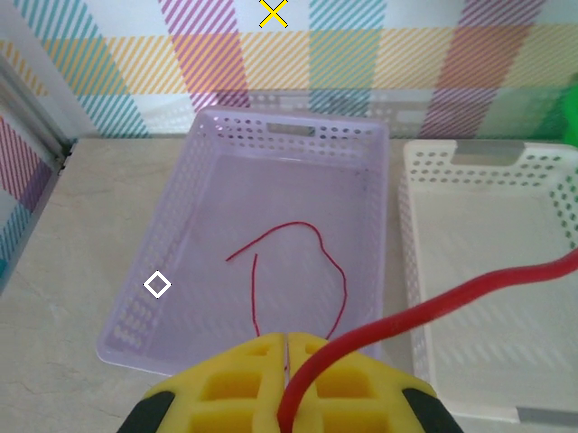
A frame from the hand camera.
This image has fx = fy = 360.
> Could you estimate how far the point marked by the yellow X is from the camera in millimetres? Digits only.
415
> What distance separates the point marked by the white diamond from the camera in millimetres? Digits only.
409
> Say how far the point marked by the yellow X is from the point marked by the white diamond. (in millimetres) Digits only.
346
